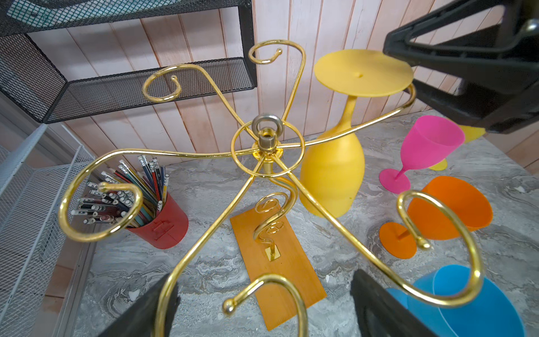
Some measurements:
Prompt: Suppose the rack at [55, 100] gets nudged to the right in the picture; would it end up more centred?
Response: yes

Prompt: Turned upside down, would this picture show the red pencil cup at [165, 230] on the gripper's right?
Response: yes

